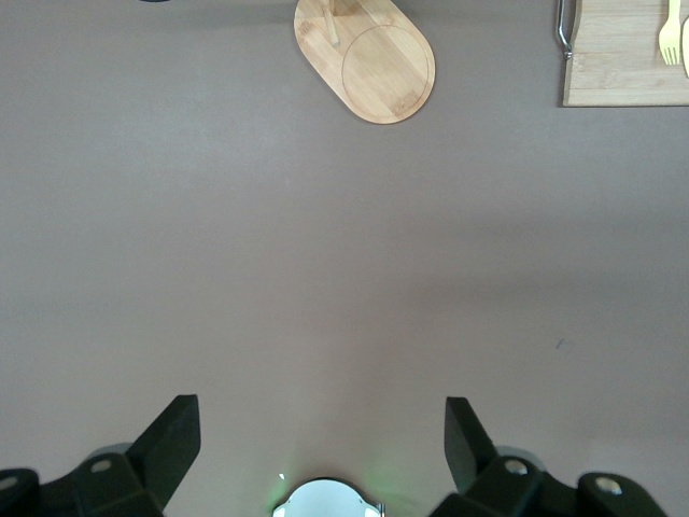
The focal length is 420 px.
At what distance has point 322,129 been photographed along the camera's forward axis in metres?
0.601

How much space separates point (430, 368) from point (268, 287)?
29.2cm

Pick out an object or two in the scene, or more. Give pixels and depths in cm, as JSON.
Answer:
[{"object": "cutting board", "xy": [629, 55], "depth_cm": 55.5}]

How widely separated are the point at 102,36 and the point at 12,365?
55.0 centimetres

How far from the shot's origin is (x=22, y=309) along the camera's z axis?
0.673m

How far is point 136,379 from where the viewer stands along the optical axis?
69.5 centimetres

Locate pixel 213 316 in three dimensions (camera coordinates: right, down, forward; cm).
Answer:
(-21.5, 8.5, 66.7)

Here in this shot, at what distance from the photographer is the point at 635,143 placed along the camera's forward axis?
1.951 ft

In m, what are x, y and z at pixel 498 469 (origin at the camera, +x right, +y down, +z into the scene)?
(0.038, 0.052, 0.105)

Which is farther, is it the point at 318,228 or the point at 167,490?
the point at 318,228

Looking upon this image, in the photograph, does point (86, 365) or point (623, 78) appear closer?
point (623, 78)

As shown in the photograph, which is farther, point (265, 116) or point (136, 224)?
point (136, 224)

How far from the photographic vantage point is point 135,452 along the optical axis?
0.116 metres

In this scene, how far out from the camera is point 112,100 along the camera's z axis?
59.9 cm

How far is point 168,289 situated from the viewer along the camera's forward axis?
0.659 m

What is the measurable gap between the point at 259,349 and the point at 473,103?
1.621 ft

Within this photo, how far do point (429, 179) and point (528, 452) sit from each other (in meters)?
0.495

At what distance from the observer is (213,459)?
2.379 feet
